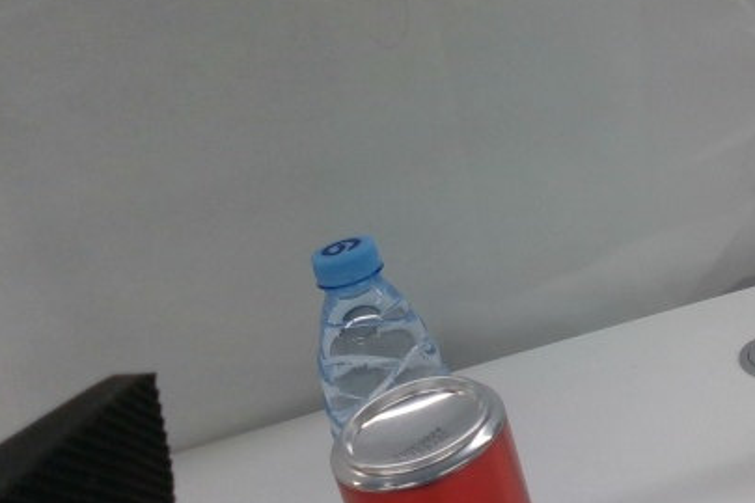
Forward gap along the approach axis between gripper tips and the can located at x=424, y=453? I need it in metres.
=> Approx. 0.142 metres.
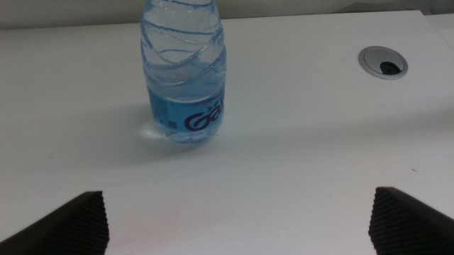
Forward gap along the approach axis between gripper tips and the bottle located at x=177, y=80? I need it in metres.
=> Approx. 0.133 metres.
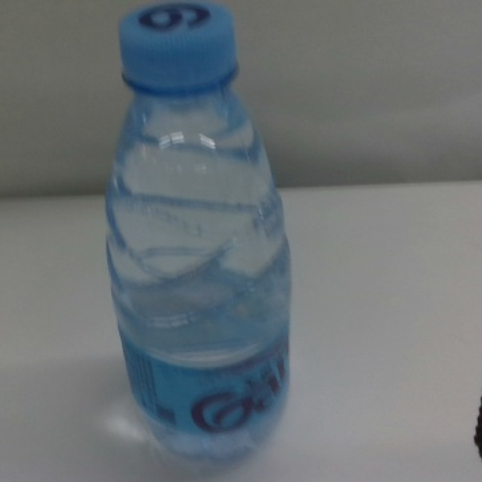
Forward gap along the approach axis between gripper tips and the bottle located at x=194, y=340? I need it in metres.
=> Approx. 0.075 metres.
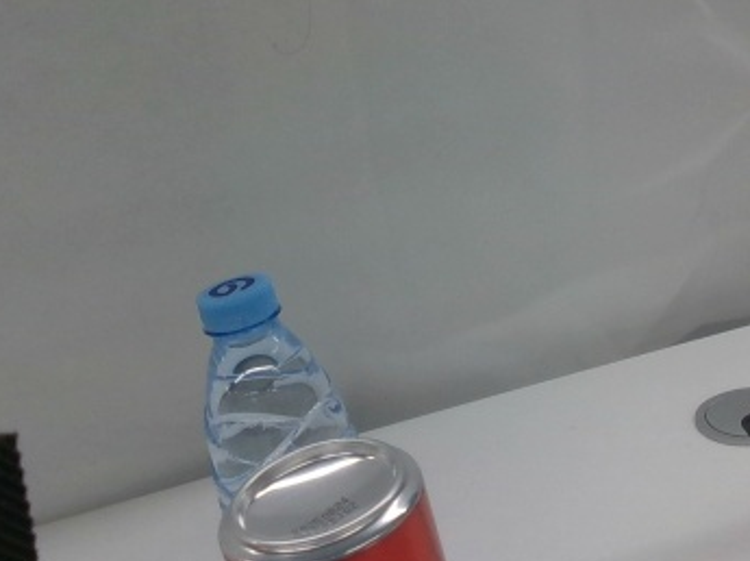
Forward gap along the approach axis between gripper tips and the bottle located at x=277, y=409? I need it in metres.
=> Approx. 0.255 metres.
